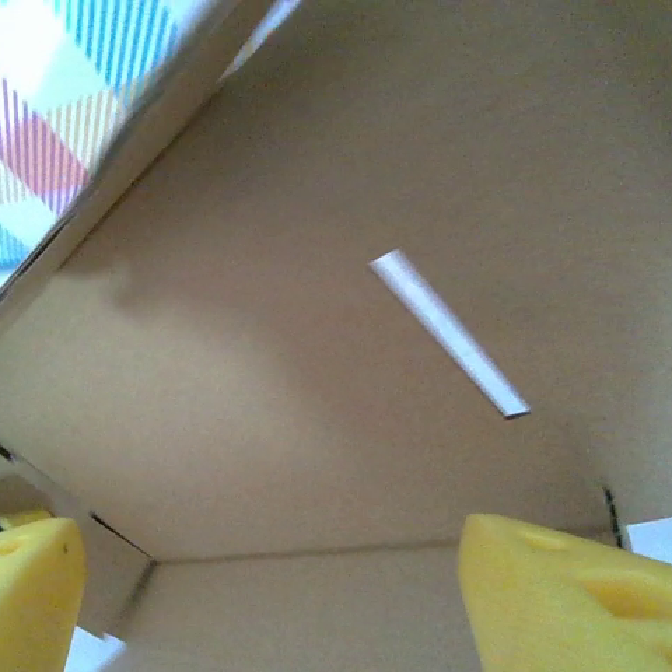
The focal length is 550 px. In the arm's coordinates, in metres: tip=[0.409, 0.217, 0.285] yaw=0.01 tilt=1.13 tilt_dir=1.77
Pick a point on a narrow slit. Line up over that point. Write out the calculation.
Narrow slit: at (450, 336)
Going straight down, the gripper lands at: (407, 643)
Offset right in the image ≈ 0.037 m
Offset up in the image ≈ 0.051 m
Image right, in the arm's axes = (cos(yaw), sin(yaw)) = (cos(0.01), sin(0.01)) = (1.000, 0.010)
Image up, in the arm's axes = (-sin(yaw), cos(yaw)) = (-0.010, 1.000)
Move = offset right * image right + offset up * image up = 0.037 * (1.000, 0.010) + 0.051 * (-0.010, 1.000) = (0.036, 0.051) m
Goal = tip + move = (0.409, 0.217) + (0.036, 0.051) = (0.445, 0.268) m
Length of the move = sqrt(0.036^2 + 0.051^2) = 0.062 m
Lined up already (within 0.02 m)? 0.062 >= 0.02, so no
